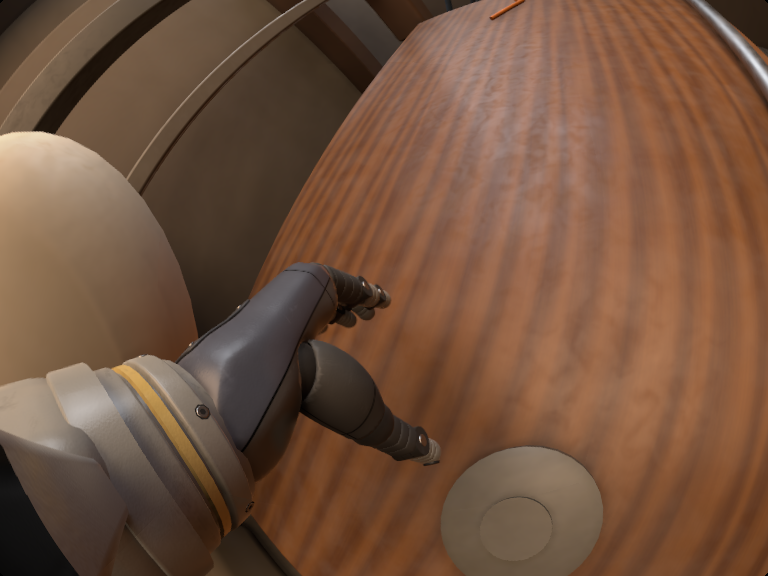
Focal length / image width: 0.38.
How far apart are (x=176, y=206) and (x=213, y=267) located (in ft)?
0.963

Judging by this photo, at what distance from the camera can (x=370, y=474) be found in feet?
0.908

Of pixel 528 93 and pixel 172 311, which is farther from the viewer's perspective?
pixel 528 93

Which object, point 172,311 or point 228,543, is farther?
point 228,543

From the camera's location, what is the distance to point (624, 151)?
0.237 metres

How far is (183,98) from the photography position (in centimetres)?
78.2

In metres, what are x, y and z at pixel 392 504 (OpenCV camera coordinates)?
(0.009, 0.230, 0.246)

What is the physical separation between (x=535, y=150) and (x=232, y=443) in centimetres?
42.2

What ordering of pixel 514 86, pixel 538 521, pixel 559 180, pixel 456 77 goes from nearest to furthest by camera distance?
1. pixel 538 521
2. pixel 559 180
3. pixel 514 86
4. pixel 456 77

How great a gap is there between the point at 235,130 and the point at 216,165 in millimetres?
182

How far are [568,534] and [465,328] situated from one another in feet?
0.737

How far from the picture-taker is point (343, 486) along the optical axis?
11.32 inches

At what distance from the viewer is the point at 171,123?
17.10 inches

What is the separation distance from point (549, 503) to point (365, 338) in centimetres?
28.1

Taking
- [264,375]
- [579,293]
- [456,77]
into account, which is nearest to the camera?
[264,375]

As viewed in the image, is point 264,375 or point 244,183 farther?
point 244,183

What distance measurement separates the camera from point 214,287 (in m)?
1.037

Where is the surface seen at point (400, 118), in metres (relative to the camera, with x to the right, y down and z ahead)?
(0.037, -0.379, 0.566)

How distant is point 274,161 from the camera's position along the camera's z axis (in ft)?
3.803

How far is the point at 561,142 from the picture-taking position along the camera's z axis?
299 mm

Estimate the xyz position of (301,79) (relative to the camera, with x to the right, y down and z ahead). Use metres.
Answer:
(-0.422, -1.067, 1.163)

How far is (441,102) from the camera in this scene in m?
0.503

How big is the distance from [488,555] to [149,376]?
0.267 metres
